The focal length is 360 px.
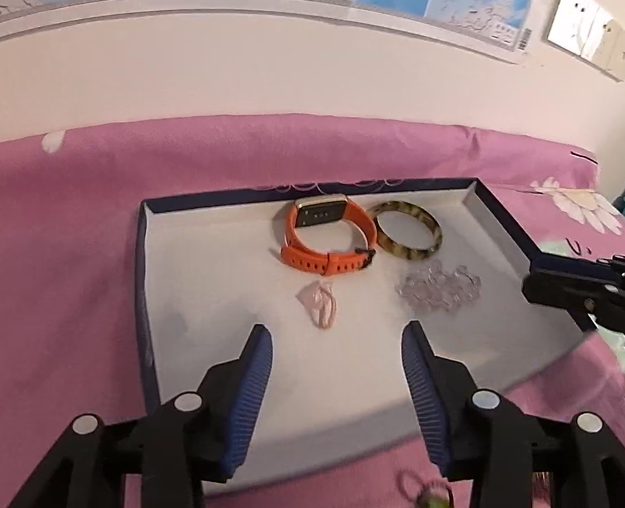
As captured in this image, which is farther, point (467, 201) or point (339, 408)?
point (467, 201)

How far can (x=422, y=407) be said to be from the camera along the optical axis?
8.2 cm

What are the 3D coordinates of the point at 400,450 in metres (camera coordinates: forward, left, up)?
(0.173, -0.046, -0.108)

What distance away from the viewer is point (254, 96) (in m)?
0.298

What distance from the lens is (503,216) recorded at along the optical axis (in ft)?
0.980

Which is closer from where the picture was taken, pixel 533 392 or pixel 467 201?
pixel 533 392

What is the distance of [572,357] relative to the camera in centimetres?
22.9

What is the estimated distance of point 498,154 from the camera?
15.90 inches

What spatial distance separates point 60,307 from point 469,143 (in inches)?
16.96

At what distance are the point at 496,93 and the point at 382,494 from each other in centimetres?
42.4

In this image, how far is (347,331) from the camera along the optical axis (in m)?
0.220

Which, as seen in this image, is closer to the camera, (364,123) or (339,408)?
(339,408)

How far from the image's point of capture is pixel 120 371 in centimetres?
17.6

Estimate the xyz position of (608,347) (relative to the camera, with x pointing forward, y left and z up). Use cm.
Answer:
(23.9, -26.6, -8.9)

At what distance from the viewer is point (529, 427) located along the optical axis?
0.203 ft

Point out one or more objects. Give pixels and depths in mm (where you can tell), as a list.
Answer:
- clear bead bracelet (438,285)
- orange watch (327,238): 271 mm
- tortoiseshell bangle (407,229)

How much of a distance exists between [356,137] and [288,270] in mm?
164

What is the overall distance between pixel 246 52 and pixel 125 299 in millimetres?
214
